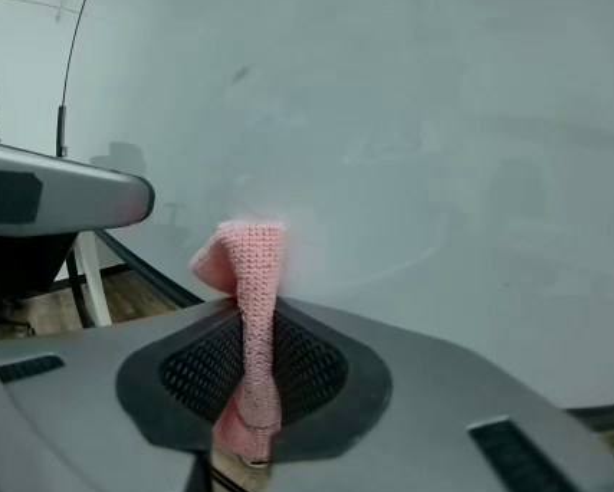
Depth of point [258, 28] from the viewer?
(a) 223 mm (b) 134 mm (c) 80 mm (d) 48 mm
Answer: (c) 80 mm
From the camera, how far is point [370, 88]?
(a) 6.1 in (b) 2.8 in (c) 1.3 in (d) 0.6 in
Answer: (b) 2.8 in
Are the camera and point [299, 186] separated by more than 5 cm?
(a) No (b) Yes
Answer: (b) Yes
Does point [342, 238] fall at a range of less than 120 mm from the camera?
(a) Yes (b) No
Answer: (a) Yes
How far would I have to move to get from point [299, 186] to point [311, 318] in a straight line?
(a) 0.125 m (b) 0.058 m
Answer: (b) 0.058 m
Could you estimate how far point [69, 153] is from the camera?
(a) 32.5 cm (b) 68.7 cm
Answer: (a) 32.5 cm
